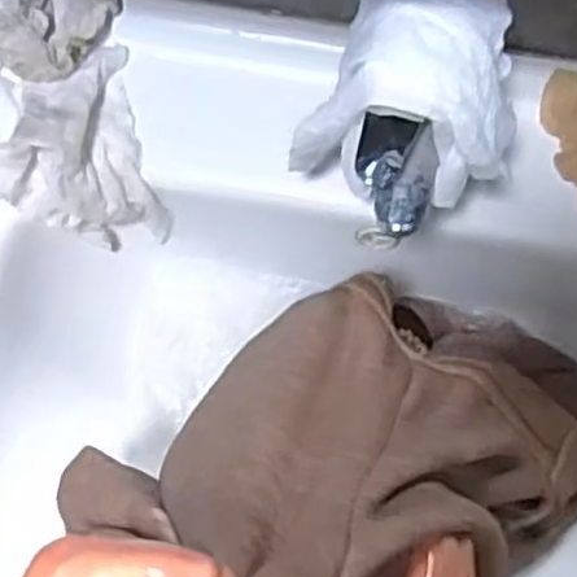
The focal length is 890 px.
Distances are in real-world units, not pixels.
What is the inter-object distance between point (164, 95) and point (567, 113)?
286 millimetres

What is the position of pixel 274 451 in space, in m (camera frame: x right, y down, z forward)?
(-0.006, 0.071, 0.381)

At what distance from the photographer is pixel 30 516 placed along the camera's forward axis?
0.619m

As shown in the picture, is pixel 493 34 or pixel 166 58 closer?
pixel 493 34

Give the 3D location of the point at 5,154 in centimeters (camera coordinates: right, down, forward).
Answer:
(-18.5, -8.7, 57.9)

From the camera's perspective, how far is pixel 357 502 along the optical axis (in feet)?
1.111

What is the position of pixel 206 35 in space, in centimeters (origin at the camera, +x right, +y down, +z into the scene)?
(-5.9, -18.2, 64.5)

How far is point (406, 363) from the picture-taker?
1.569ft

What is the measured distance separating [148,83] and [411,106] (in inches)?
10.62

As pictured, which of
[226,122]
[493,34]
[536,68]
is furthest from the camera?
[226,122]

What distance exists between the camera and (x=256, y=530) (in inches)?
12.92

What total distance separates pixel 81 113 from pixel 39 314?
0.144 metres

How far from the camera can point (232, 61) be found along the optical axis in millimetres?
654

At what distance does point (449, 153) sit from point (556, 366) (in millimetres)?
229

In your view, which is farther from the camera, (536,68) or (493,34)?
(536,68)

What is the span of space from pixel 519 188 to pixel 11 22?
1.195ft

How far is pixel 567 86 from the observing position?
23.76 inches

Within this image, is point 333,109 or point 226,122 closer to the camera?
point 333,109

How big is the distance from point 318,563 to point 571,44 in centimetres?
42.5

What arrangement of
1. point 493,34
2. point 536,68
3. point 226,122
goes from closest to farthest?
point 493,34 < point 536,68 < point 226,122

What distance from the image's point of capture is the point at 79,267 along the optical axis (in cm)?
64.4

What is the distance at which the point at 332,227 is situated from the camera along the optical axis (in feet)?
2.289

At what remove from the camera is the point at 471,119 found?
1.487 ft
